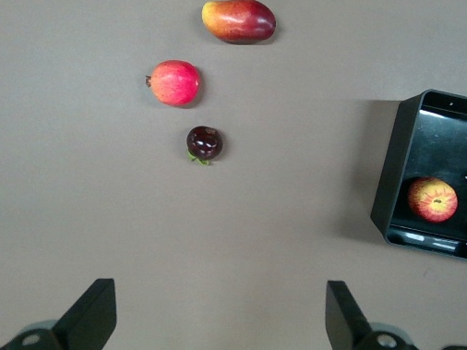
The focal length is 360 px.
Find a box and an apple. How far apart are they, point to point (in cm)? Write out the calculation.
Box: at (441, 138), depth: about 62.9 cm
Apple: at (431, 197), depth: about 57.6 cm
Offset in the image plane: about 10.8 cm
Depth offset = 62.9 - 57.6 = 5.3 cm
Distance = sqrt(offset in the image plane^2 + depth offset^2) = sqrt(10.8^2 + 5.3^2) = 12.0 cm
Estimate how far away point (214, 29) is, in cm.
57.7
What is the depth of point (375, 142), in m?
0.634
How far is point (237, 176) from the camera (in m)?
0.648
